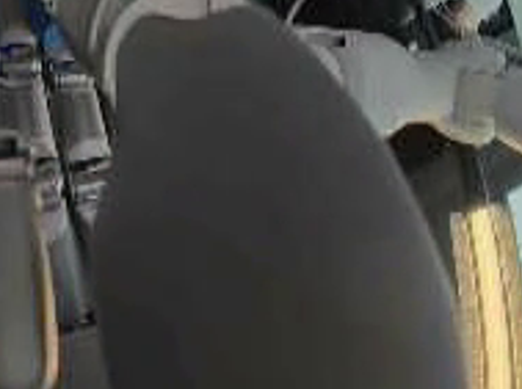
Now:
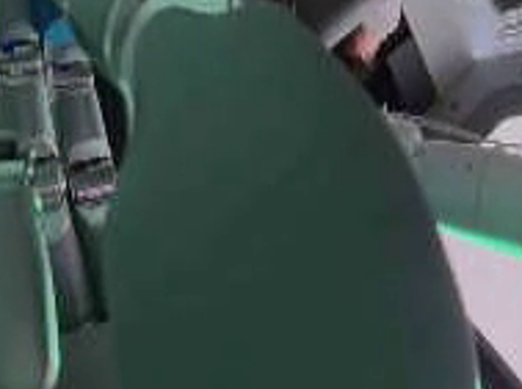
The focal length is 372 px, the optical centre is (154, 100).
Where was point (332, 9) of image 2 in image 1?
out of view
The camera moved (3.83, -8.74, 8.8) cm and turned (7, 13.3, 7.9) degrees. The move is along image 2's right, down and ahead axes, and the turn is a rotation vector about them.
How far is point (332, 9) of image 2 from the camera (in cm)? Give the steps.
In image 1: out of view, so can't triangulate
Estimated depth ≈ 136.2 cm
